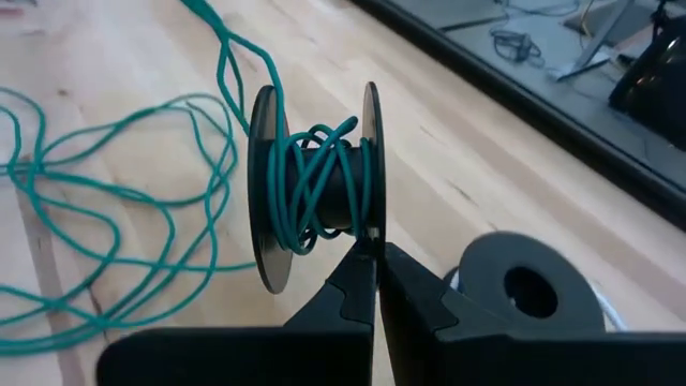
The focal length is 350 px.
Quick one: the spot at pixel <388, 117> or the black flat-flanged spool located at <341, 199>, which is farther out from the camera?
The spot at pixel <388, 117>.

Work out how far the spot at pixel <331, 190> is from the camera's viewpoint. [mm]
About 105 mm.

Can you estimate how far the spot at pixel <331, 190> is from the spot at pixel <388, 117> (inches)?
About 7.9 in.

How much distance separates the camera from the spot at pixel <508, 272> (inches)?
About 6.6 in.

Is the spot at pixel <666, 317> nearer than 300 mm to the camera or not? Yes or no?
Yes.

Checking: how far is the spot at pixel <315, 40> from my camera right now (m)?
About 0.358 m.

